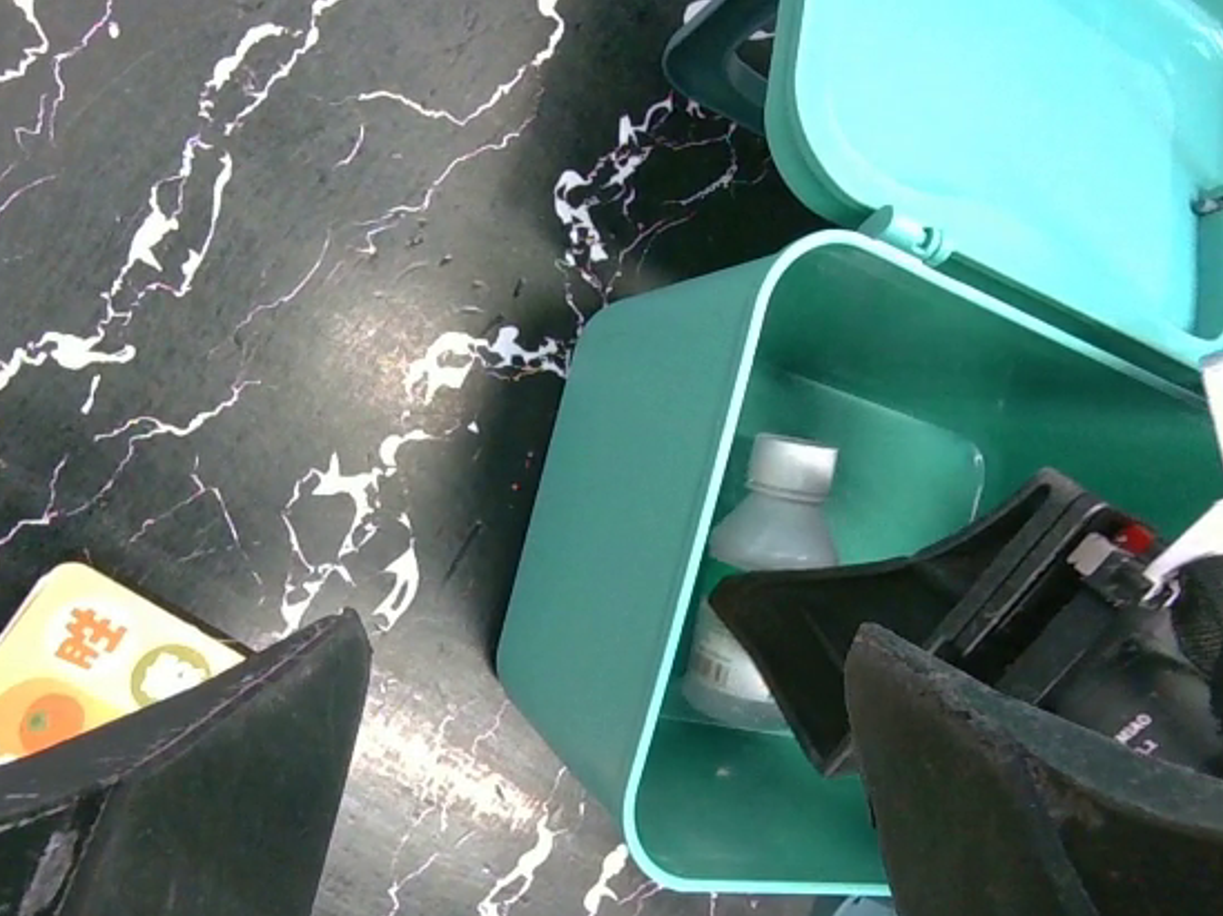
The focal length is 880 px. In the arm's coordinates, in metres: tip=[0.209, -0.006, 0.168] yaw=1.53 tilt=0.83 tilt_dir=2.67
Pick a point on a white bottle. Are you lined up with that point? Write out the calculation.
White bottle: pixel (774, 531)
Going straight down, the gripper lands at: (411, 531)
Error right in the image: about 0.110 m
Error up in the image: about 0.000 m
Image right, in the arm's axes = (cos(yaw), sin(yaw)) = (cos(1.53), sin(1.53)) = (0.041, 0.999)
Image up, in the arm's axes = (-sin(yaw), cos(yaw)) = (-0.999, 0.041)
Move = error right * image right + error up * image up = 0.110 * (0.041, 0.999) + 0.000 * (-0.999, 0.041) = (0.005, 0.110) m
New position = tip + move = (0.209, -0.006) + (0.005, 0.110) = (0.214, 0.104) m
Distance to move = sqrt(0.005^2 + 0.110^2) = 0.110 m
Lined up (within 0.02 m)? 0.110 >= 0.02, so no
